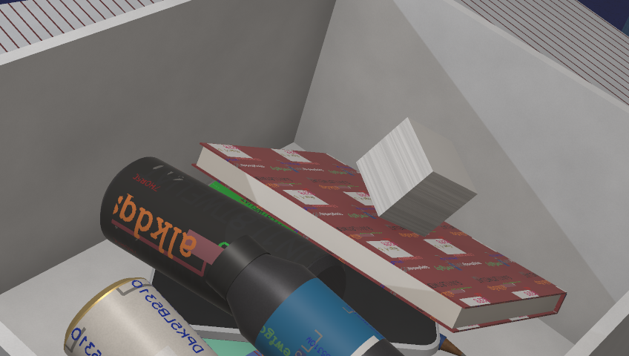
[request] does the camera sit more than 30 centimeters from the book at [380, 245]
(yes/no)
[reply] Yes.
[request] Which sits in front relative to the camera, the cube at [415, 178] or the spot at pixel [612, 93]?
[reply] The cube at [415, 178].
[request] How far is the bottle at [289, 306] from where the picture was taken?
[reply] 48.2 centimeters.
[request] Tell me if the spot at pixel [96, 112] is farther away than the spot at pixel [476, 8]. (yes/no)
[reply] No.
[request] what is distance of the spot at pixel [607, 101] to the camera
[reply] 64.9 centimeters.
